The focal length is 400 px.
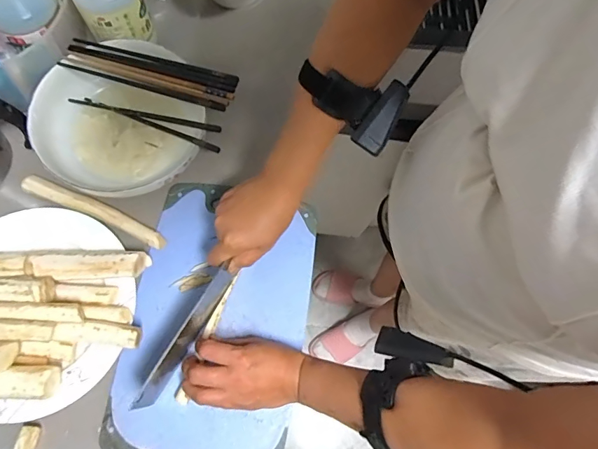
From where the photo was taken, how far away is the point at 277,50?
2.198ft

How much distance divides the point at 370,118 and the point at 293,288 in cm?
24.4

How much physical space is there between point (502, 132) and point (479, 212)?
71 millimetres

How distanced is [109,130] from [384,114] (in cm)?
38.3

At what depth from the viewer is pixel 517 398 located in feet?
1.009

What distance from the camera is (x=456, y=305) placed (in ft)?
1.376

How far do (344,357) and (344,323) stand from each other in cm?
10.0

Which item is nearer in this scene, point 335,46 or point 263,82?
point 335,46

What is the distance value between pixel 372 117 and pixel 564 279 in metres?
0.221

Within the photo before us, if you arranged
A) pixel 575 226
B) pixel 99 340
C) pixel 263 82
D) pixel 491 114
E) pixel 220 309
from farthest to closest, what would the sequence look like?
pixel 263 82
pixel 220 309
pixel 99 340
pixel 491 114
pixel 575 226

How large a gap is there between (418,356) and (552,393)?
11.8 cm

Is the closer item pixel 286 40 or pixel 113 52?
pixel 113 52

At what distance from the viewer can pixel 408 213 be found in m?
0.417

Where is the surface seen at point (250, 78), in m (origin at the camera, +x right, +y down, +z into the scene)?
(-0.081, -0.241, 0.657)

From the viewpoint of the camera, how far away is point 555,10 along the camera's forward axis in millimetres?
223

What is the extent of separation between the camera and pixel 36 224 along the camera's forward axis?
0.511 m

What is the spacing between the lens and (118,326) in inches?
17.66

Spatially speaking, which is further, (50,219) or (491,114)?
(50,219)

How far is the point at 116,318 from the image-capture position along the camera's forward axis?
45.7 cm

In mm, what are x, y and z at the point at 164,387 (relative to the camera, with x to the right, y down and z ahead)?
(-159, 192, 469)

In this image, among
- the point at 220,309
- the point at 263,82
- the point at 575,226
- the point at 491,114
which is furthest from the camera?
the point at 263,82

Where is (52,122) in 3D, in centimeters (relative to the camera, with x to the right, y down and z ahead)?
(-33.1, -13.6, 52.5)

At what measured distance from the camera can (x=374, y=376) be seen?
0.385 metres
